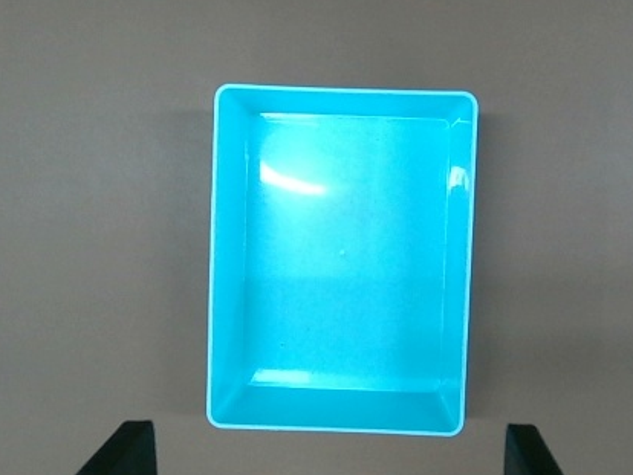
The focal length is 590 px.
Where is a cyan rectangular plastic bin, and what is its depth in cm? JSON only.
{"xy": [340, 251], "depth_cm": 64.7}
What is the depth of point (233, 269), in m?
0.604
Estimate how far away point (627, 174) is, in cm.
64.4
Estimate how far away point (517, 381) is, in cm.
65.3
